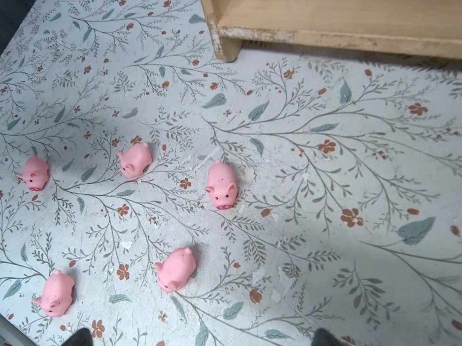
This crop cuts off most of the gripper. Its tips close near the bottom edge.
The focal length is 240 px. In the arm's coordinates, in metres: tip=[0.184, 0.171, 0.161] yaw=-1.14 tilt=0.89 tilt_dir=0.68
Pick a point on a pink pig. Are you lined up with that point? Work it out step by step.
Pink pig: at (56, 300)
Where the gripper would land, going straight down: (247, 321)
Gap right in the image ~ -0.210 m
Gap up in the image ~ 0.020 m
Image right, in the arm's axes = (cos(yaw), sin(yaw)) = (cos(-1.14), sin(-1.14)) = (0.418, -0.909)
Image up, in the arm's axes = (-sin(yaw), cos(yaw)) = (0.909, 0.418)
Move = gap right * image right + gap up * image up = -0.210 * (0.418, -0.909) + 0.020 * (0.909, 0.418) = (-0.070, 0.199) m
New position = tip + move = (0.184, 0.171) + (-0.070, 0.199) = (0.114, 0.370) m
Length of the move = sqrt((-0.070)**2 + 0.199**2) = 0.211 m
Lined up (within 0.02 m)? 0.211 >= 0.02, so no
